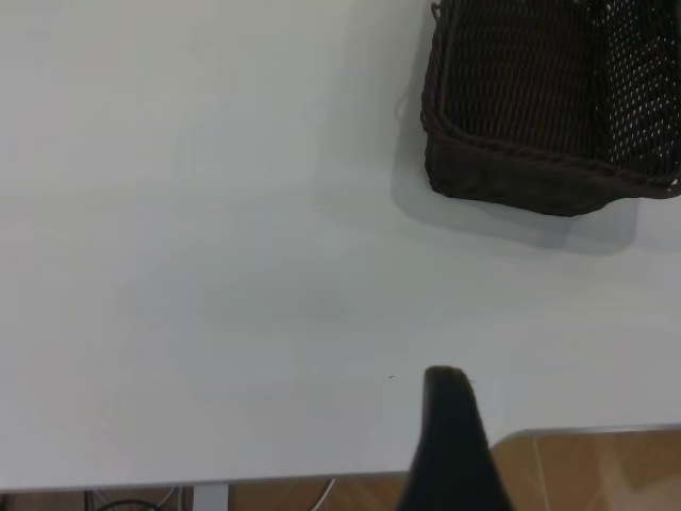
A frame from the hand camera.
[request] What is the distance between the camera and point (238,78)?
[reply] about 58.6 cm
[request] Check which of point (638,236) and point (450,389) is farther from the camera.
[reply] point (638,236)
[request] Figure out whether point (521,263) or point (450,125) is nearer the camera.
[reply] point (450,125)
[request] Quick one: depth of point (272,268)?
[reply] about 49.8 cm
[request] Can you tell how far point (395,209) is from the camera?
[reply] about 53.4 cm
